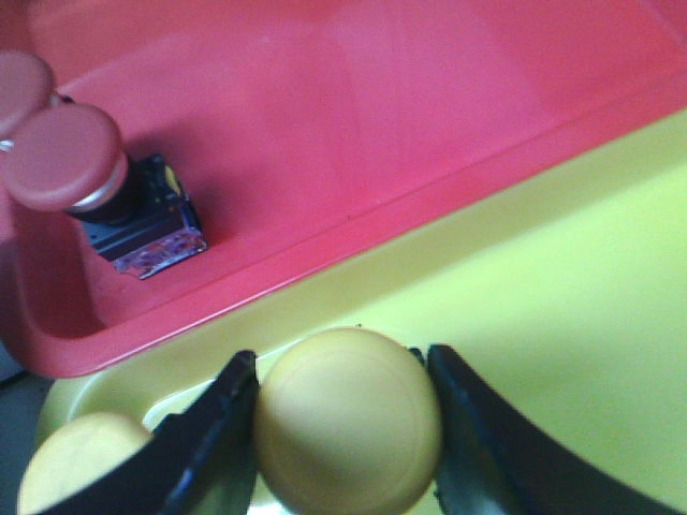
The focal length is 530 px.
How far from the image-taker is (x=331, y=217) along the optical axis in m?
0.232

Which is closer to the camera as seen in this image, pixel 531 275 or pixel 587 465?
pixel 587 465

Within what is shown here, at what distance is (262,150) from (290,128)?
17 mm

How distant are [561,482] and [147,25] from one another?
11.76 inches

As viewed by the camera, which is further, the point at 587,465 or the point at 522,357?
the point at 522,357

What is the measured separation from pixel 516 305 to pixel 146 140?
0.617 ft

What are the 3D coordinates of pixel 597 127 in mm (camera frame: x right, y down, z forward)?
(97, -45, 202)

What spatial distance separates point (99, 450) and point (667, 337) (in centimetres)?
19.3

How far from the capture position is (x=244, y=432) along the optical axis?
0.092 metres

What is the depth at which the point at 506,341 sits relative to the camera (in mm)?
205

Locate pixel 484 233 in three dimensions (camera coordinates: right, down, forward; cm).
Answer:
(5.8, -0.5, 21.1)

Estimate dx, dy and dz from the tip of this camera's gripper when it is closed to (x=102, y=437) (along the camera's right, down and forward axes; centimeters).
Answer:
(-6.3, 1.6, 1.7)

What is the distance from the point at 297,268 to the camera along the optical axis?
0.194 meters

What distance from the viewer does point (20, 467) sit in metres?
0.212

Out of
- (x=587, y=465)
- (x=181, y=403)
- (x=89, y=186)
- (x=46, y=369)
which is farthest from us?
(x=181, y=403)

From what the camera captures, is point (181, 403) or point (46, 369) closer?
point (46, 369)

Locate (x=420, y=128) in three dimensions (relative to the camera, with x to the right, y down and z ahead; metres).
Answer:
(0.037, -0.054, 0.243)

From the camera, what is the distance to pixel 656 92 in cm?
20.5

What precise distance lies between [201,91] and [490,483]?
242 mm

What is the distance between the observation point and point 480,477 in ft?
0.251

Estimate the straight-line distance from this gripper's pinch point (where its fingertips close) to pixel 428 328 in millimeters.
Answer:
99

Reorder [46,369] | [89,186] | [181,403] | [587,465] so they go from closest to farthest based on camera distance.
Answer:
[587,465]
[89,186]
[46,369]
[181,403]

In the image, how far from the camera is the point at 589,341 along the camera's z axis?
0.659 feet

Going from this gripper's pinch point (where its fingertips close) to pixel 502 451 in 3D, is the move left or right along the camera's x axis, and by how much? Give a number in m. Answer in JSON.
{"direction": "right", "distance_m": 0.020}

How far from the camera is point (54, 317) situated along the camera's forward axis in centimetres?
20.8

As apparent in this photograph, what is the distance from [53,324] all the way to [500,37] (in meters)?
0.234

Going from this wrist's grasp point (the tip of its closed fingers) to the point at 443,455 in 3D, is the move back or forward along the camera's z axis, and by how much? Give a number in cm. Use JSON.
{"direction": "back", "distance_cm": 1.9}
